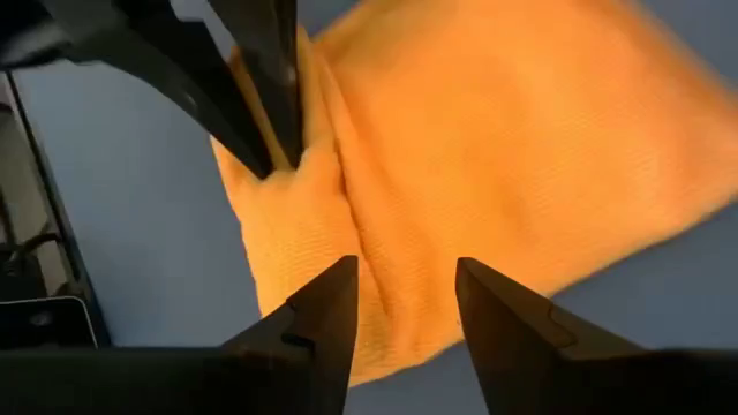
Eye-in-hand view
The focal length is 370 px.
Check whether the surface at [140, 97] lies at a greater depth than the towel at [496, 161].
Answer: yes
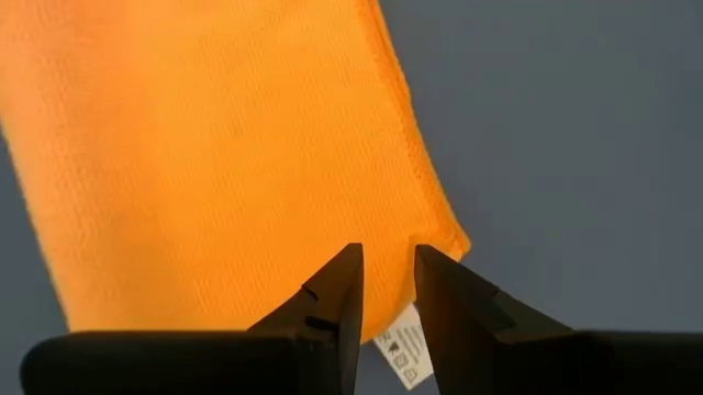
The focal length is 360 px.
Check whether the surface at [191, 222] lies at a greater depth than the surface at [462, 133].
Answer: no
